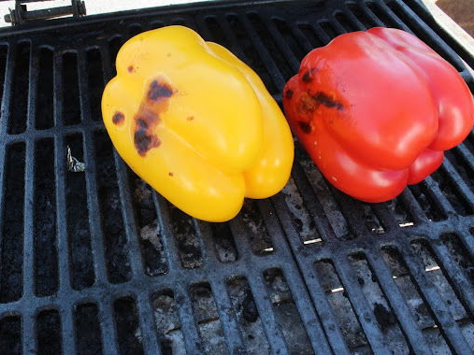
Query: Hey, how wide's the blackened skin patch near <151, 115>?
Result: To grasp the blackened skin patch near <151, 115>, the gripper must open about 12 millimeters.
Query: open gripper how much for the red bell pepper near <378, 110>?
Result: From the image, the width of the red bell pepper near <378, 110> is estimated at 91 millimeters.
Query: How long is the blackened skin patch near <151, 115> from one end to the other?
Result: A ruler laid along the blackened skin patch near <151, 115> would read about 41 millimeters.
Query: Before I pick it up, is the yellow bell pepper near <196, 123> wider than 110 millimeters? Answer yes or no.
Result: no
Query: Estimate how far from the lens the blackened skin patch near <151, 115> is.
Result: In camera coordinates, the blackened skin patch near <151, 115> has a depth of 341 millimeters.
